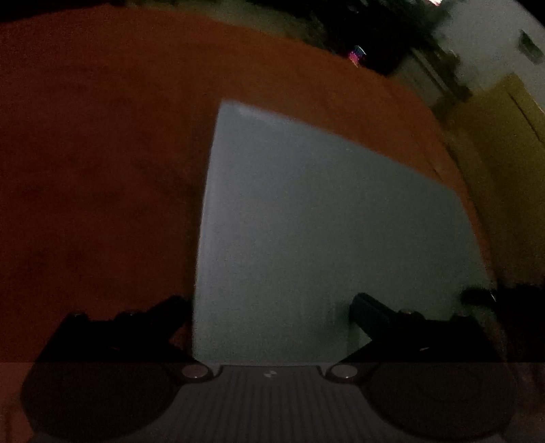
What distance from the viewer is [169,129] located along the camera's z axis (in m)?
0.26

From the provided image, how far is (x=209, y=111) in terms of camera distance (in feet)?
0.96

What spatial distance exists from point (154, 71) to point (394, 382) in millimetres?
424

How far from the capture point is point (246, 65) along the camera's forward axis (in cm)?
38.0

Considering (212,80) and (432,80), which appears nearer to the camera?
(212,80)

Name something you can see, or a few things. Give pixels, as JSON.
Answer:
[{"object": "flat grey sheet", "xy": [324, 222]}]

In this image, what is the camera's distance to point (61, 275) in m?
0.16

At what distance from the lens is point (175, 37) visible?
1.161 ft

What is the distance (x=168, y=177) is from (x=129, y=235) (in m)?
0.07

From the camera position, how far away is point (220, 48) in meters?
0.38

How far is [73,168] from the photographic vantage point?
19.9cm

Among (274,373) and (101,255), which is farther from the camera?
(101,255)

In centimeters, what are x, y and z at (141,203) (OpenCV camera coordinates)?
(-11.7, -3.3, 21.4)

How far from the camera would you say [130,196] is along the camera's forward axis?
21.3 cm

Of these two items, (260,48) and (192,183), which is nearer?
(192,183)

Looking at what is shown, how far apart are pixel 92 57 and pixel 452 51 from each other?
1.51m

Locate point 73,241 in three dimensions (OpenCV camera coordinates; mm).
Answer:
(-168, 1, 175)

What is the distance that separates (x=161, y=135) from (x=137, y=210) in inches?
3.90
